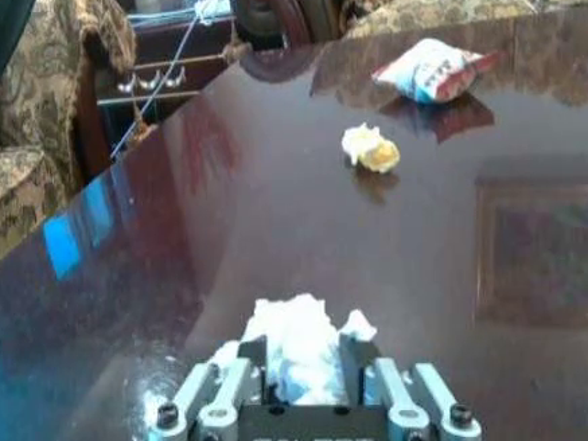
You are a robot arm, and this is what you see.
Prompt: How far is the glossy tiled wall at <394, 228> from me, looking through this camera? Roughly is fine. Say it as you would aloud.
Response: not in view

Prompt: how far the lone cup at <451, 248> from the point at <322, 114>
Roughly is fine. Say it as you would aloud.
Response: not in view

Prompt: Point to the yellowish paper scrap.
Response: <370, 148>

